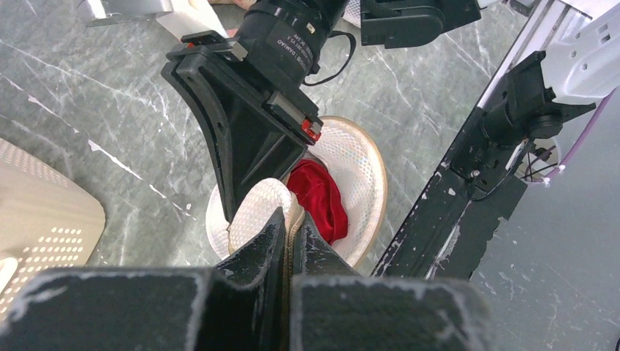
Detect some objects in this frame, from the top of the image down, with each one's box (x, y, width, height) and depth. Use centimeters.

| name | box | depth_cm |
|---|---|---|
| beige plastic laundry basket | [0, 139, 105, 182] | 30.5 |
| red cloth | [287, 159, 61, 86] | 35.7 |

